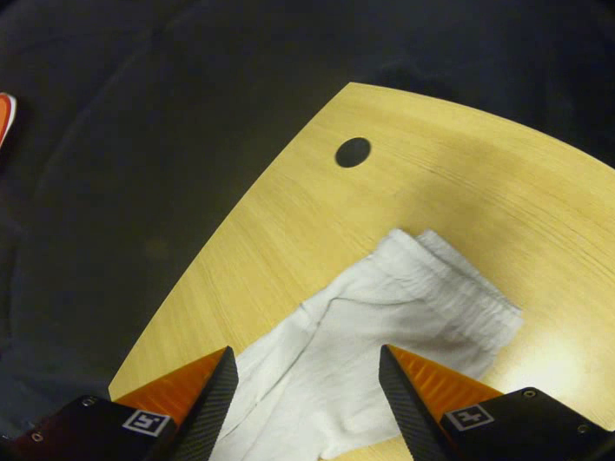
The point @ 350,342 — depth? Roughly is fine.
265 mm
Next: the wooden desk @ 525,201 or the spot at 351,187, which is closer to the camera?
The wooden desk @ 525,201
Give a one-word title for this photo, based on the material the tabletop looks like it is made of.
Wood
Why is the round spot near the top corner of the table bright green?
The round spot is not green; it is black.
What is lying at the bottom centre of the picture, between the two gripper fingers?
A crumpled white cloth
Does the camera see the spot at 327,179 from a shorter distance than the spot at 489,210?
No
